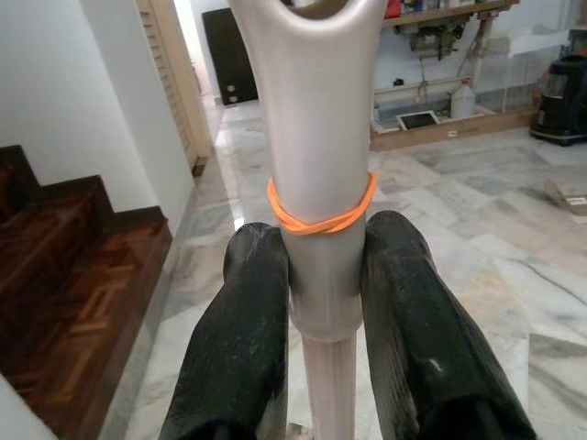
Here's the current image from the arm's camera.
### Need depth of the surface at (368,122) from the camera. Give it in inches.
About 2.8 in

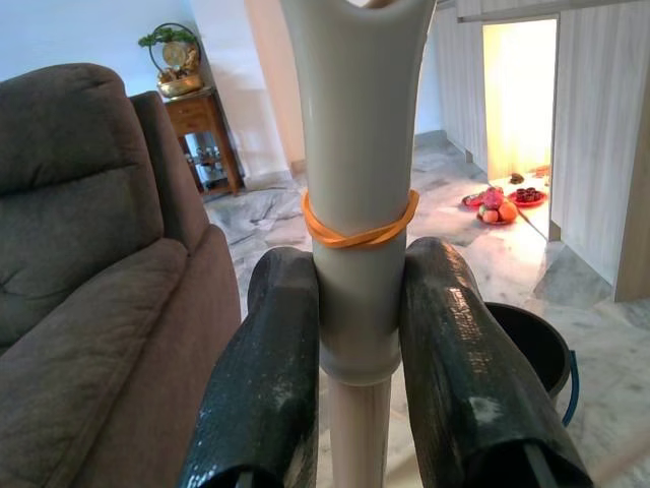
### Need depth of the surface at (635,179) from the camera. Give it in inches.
About 40.9 in

